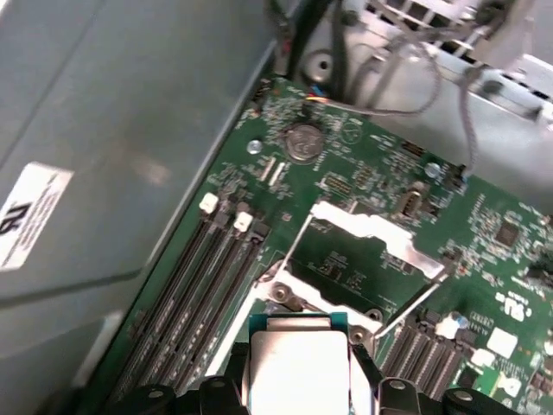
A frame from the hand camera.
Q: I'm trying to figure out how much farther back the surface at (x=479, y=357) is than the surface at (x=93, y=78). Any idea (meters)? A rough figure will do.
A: 0.08
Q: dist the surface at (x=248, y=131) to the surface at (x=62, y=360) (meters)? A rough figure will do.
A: 0.15
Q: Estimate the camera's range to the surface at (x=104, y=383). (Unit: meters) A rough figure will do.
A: 0.19
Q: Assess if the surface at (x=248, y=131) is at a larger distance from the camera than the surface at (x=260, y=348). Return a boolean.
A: true
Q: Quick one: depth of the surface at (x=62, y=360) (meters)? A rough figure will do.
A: 0.16
